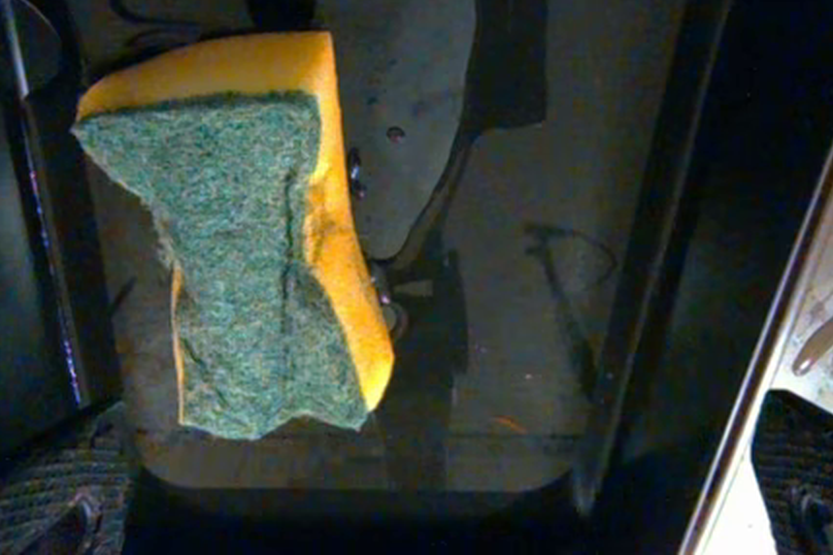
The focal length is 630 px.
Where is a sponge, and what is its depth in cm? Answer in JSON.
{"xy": [247, 235], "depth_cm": 13.5}
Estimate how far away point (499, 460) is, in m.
0.216
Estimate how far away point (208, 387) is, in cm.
15.4
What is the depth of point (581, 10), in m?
0.151
